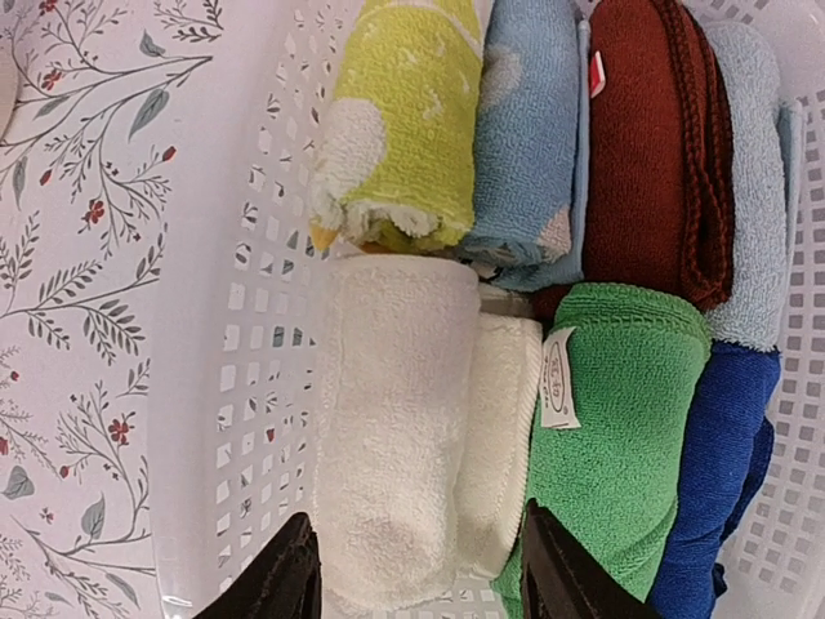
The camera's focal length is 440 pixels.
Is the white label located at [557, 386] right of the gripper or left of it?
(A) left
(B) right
B
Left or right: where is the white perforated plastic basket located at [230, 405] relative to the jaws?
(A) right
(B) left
B
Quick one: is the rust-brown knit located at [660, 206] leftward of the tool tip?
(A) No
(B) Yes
A
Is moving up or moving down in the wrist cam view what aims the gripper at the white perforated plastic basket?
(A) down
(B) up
B
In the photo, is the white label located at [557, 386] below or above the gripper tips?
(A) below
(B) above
B
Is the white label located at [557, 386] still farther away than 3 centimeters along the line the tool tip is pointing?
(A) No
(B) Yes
B
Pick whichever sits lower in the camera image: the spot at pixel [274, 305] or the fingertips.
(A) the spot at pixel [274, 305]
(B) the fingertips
B
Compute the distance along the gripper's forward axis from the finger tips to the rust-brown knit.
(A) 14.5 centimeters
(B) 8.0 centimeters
B
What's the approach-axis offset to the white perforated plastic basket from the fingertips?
2.3 centimeters
